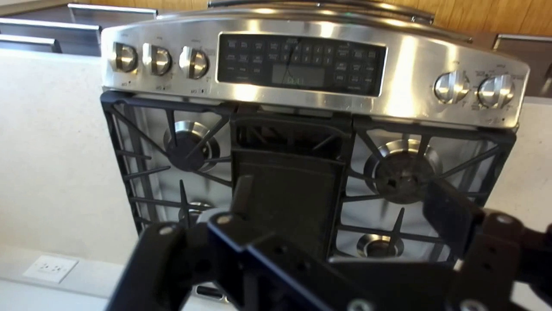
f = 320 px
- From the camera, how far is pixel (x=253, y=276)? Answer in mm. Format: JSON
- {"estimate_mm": 93}
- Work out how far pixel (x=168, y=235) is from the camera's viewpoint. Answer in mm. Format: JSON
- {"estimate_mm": 106}
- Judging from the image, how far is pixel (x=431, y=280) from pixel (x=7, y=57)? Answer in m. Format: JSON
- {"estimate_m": 0.445}
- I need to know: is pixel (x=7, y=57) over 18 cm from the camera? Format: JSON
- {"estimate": true}
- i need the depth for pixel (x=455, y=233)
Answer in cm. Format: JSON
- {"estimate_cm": 13.5}
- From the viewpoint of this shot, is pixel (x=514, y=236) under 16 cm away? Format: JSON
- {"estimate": true}
